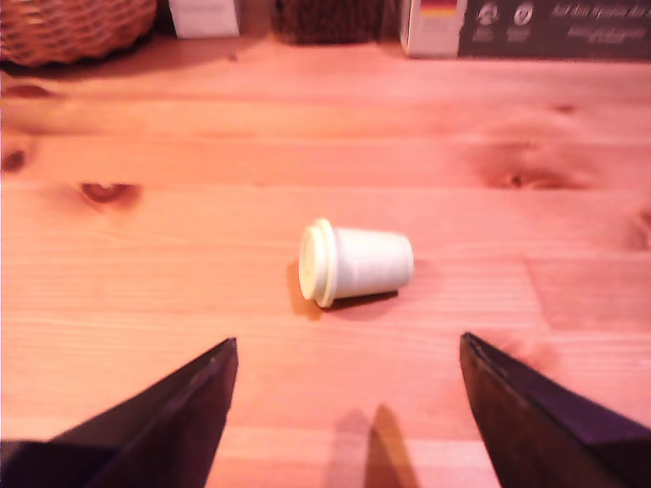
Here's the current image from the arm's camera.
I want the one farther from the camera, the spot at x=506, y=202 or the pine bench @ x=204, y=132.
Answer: I think the pine bench @ x=204, y=132.
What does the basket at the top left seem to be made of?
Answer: Woven wicker
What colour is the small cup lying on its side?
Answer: White
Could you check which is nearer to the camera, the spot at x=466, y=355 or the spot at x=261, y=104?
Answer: The spot at x=466, y=355, it seems.
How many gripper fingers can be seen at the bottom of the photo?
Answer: There are two gripper fingers.
